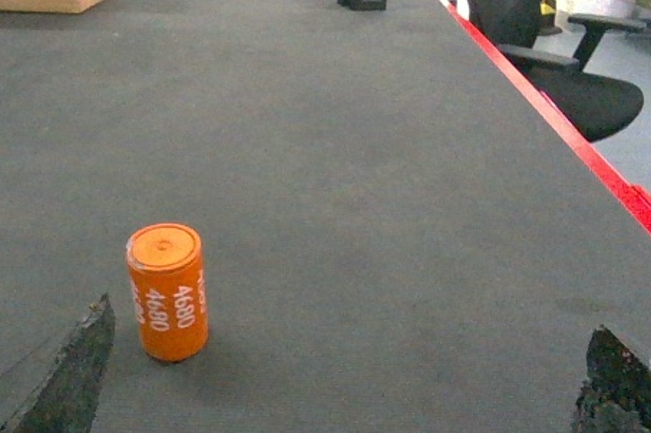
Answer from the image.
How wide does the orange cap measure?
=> 4.5 cm
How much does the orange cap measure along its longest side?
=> 9.0 cm
